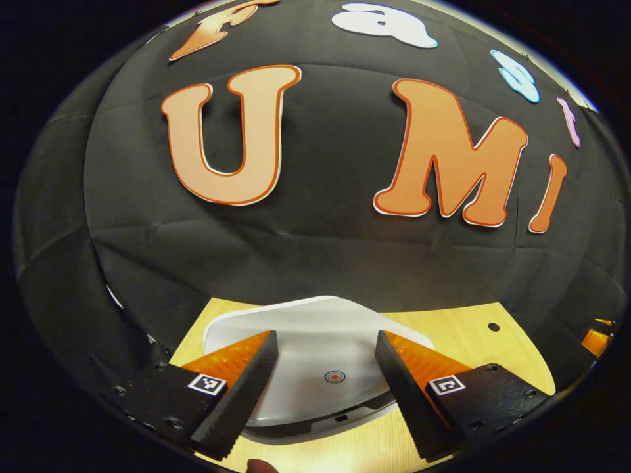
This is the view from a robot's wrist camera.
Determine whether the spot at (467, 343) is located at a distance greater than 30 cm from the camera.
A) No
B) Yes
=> B
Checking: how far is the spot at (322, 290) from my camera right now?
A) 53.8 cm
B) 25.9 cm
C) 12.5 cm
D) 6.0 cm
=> A
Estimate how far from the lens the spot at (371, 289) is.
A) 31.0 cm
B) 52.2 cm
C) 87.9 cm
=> B
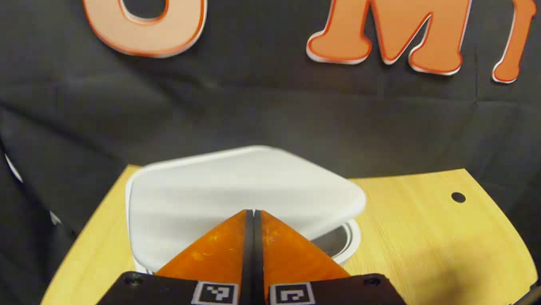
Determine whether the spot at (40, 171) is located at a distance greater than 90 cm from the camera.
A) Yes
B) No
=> B
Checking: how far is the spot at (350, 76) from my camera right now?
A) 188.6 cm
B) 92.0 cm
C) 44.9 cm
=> C
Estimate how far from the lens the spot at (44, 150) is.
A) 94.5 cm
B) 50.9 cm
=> B
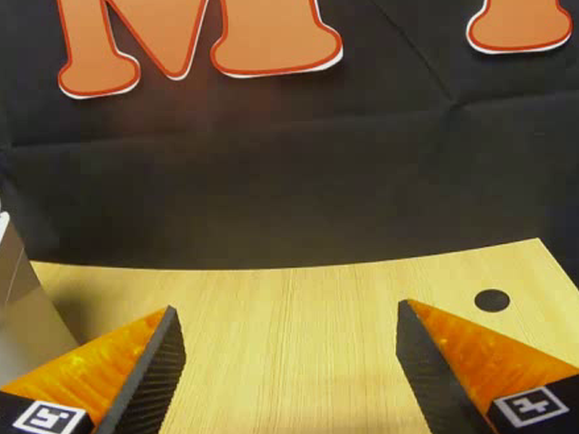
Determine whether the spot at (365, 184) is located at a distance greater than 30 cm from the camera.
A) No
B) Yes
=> B
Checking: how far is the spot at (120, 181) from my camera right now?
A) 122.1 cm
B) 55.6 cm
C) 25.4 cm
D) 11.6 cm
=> B
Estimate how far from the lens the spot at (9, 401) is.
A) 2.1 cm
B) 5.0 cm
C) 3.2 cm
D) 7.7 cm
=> D
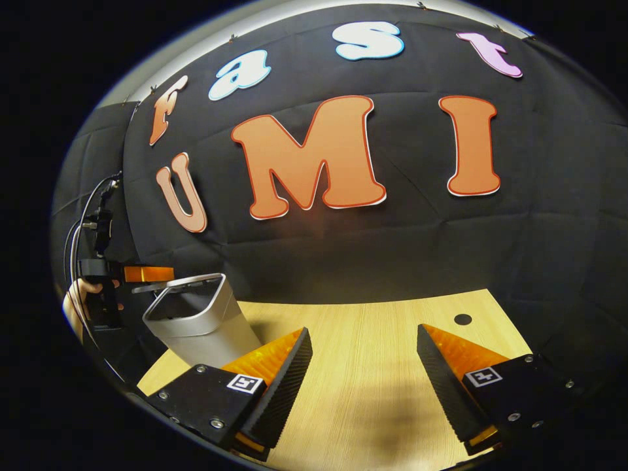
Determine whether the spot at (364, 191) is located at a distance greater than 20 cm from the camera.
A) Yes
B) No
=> A
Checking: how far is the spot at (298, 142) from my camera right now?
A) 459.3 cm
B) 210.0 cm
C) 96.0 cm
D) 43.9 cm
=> D
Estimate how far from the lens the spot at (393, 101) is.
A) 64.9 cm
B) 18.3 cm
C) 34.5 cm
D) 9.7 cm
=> C
